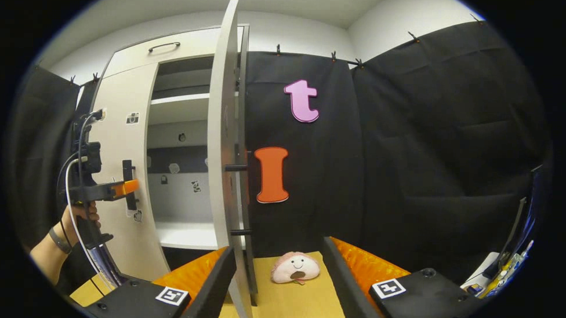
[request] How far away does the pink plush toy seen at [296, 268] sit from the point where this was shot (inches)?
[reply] 12.9
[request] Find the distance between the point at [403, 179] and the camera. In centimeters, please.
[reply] 40.0
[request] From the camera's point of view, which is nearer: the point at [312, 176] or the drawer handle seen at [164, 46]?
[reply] drawer handle seen at [164, 46]
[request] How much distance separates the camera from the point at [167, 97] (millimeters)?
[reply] 341
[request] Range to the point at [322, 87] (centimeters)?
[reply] 52.0
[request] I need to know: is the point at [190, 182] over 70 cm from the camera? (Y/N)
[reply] N
